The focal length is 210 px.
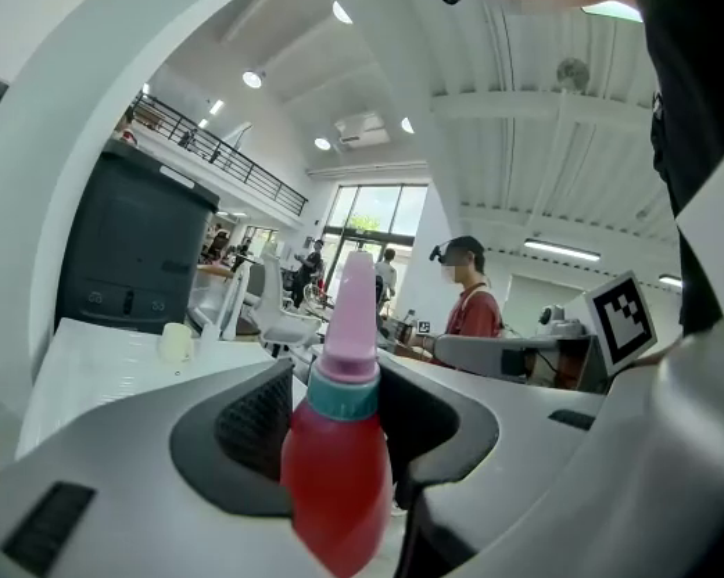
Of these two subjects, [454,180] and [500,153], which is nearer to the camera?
[500,153]

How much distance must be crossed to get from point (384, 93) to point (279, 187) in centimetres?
432.6

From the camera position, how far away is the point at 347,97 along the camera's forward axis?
3860 mm

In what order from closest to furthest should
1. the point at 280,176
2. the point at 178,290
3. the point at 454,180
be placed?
the point at 178,290
the point at 454,180
the point at 280,176

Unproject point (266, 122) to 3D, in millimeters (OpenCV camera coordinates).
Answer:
(-2675, -4879, 4606)

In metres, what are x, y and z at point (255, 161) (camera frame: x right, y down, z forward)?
(-3.108, -3.806, 5.053)

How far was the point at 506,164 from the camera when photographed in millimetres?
1840

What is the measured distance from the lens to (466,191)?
8.927 feet

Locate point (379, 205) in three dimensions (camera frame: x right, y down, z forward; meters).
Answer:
(0.580, -2.562, 6.201)

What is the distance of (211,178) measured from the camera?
4.17 m

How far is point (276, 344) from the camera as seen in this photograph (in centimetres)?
155.1

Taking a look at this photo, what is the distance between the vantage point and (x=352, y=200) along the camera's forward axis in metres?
6.67

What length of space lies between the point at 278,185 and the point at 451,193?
5.69m

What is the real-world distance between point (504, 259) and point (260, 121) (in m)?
7.50

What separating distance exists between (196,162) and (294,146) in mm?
3307

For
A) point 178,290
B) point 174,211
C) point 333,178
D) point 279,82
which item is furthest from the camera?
point 333,178

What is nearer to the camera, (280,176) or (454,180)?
(454,180)

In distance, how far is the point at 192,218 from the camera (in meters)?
0.61

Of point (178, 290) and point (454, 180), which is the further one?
point (454, 180)

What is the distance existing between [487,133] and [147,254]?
2616 millimetres

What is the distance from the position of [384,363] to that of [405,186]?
666.8 centimetres

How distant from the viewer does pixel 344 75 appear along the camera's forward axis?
3207 millimetres

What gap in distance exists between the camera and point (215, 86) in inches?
119.47
